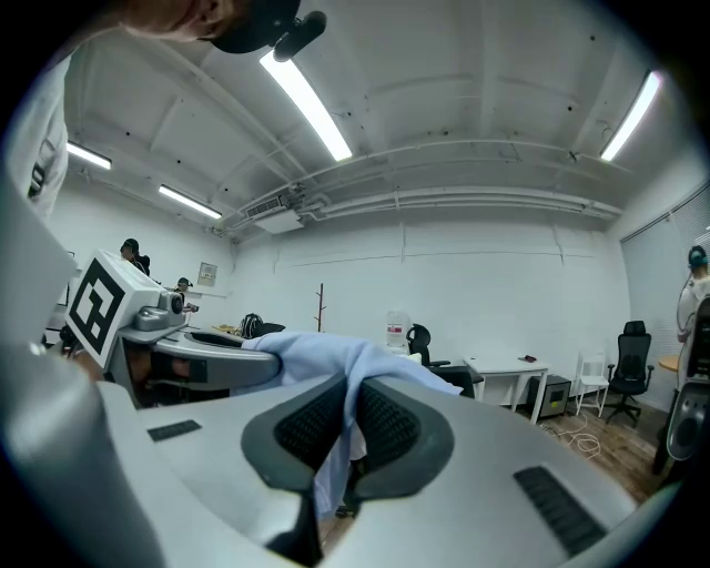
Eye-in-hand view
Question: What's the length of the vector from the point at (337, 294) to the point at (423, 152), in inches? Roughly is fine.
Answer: Approximately 97 in

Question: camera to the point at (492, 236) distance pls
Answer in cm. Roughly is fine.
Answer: Approximately 184 cm

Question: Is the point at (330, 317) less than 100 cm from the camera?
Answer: No

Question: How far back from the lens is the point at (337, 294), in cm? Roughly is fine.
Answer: Approximately 251 cm

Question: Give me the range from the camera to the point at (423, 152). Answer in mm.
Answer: Approximately 1897 mm

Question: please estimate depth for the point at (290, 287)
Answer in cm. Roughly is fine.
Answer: Approximately 288 cm

